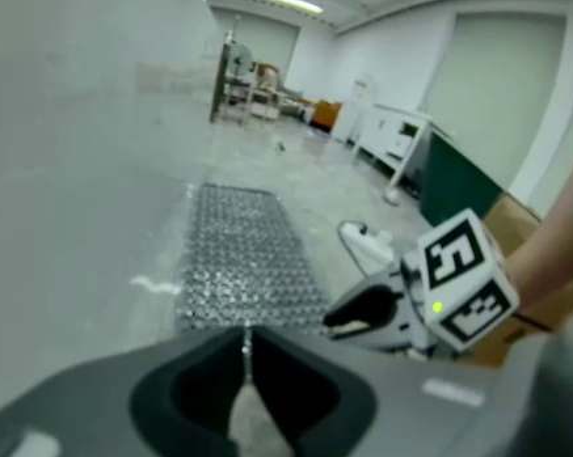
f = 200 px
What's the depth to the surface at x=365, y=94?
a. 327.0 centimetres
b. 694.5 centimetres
a.
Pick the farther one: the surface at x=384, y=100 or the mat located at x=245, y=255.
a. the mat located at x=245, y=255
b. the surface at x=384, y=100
b.
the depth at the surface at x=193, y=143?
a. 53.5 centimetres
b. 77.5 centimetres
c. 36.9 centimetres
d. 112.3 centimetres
a.
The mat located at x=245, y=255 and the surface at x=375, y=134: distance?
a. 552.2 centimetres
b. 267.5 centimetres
b.
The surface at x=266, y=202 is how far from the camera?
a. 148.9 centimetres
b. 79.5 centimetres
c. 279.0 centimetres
b.
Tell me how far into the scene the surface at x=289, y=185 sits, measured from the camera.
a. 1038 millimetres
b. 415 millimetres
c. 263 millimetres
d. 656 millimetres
a.
